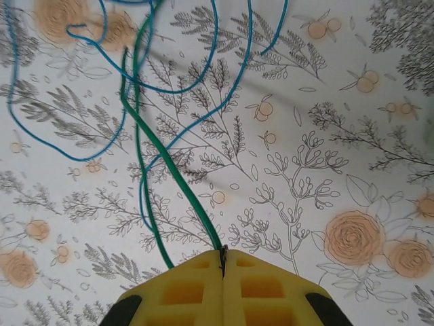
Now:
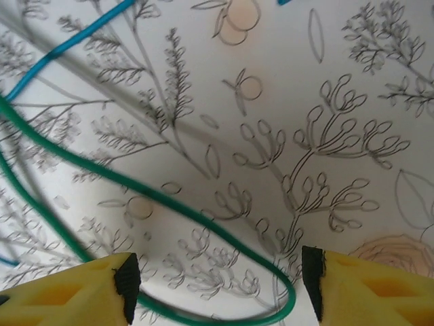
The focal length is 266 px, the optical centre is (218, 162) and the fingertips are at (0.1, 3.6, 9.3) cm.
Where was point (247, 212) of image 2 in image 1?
[272, 198]
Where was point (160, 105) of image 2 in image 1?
[230, 147]
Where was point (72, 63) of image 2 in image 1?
[194, 131]
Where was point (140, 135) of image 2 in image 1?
[221, 161]
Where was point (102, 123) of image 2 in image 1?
[204, 155]
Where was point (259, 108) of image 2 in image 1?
[275, 146]
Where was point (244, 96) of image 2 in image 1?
[268, 142]
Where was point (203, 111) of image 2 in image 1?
[249, 149]
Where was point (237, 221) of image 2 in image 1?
[267, 204]
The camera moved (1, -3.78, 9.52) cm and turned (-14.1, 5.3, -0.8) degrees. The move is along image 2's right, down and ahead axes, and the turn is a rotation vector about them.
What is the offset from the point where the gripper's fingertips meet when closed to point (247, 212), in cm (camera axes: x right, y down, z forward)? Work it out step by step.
Match in image 1: (272, 198)
Lens distortion: small
Corrected for the turn = (272, 198) rotated by (14.1, -5.3, 0.8) degrees = (246, 133)
Parallax in y = 133 - 212 = -79 px
Pixels from centre = 133 - 162 = -29 px
Depth = (focal length * move down - pixels from centre * move ahead) / parallax = (266 * (-3.78) - (-29) * 9.52) / (-79) = (-1005.48 - (-276.08)) / (-79) = -729.4 / (-79) = 9.2 cm
Right of the camera = (x - centre x) * depth / focal length = (247 - 218) * 9.2 / 266 = 1.0 cm
Down from the camera = (y - centre y) * depth / focal length = (212 - 162) * 9.2 / 266 = 1.7 cm
From the fingertips = (right, down, depth) - fingertips = (1.0, 1.7, 9.2) - (0.1, 3.6, 9.3) = (0.9, -1.9, -0.1) cm
Is that point where the fingertips would close? maybe
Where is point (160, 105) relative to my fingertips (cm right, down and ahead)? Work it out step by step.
Match in image 1: (230, 147)
Lens distortion: small
Corrected for the turn = (230, 147) rotated by (14.1, -5.3, 0.8) degrees = (206, 79)
Parallax in x = 206 - 160 = 46 px
Pixels from centre = 206 - 218 = -12 px
Depth = (focal length * move right - pixels from centre * move ahead) / parallax = (266 * 1 - (-12) * 9.52) / 46 = (266 - (-114.24)) / 46 = 380.24 / 46 = 8.3 cm
Right of the camera = (x - centre x) * depth / focal length = (160 - 218) * 8.3 / 266 = -1.8 cm
Down from the camera = (y - centre y) * depth / focal length = (105 - 162) * 8.3 / 266 = -1.8 cm
From the fingertips = (right, down, depth) - fingertips = (-1.8, -1.8, 8.3) - (0.1, 3.6, 9.3) = (-1.9, -5.4, -1.0) cm
Is that point where the fingertips would close? no
